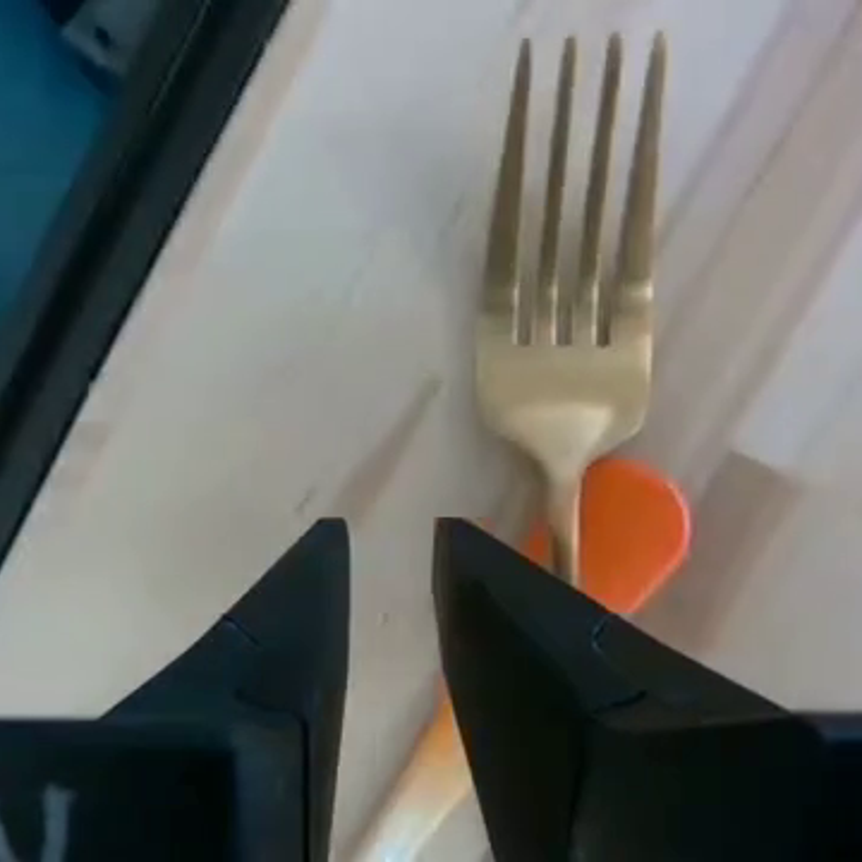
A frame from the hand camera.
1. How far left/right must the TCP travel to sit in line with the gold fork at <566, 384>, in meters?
Approximately 0.026 meters right.
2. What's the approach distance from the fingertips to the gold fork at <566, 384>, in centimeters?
About 2.1 centimeters along the axis.
